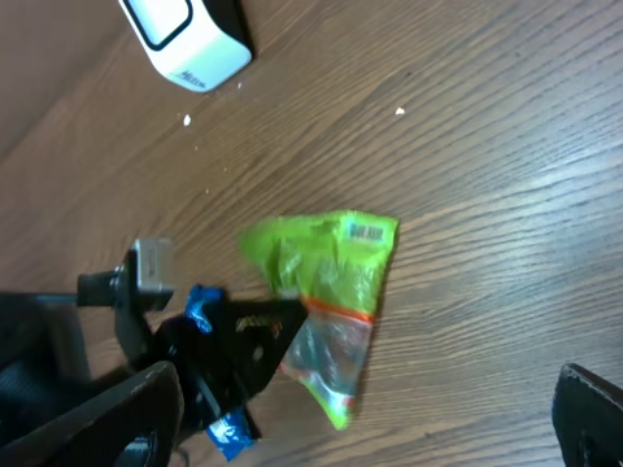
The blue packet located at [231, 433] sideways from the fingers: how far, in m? 0.141 metres left
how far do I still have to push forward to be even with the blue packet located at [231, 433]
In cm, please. around 23.7 centimetres
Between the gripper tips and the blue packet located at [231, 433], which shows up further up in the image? the gripper tips
